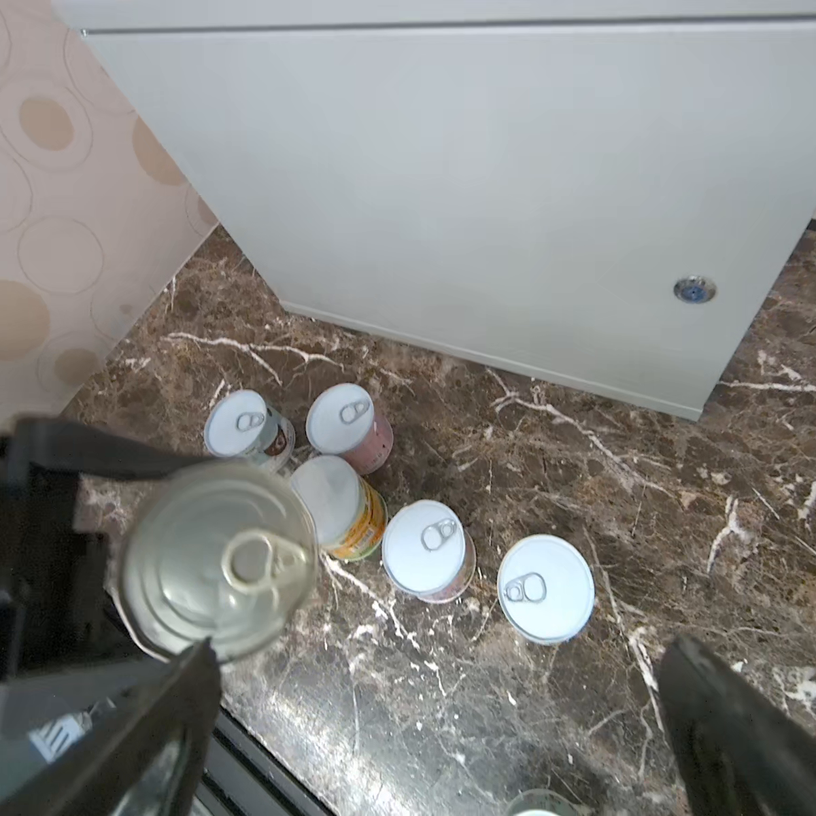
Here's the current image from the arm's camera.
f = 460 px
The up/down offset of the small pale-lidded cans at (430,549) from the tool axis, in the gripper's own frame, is 8 in down.
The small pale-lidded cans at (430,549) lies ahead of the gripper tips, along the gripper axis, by 9 in.
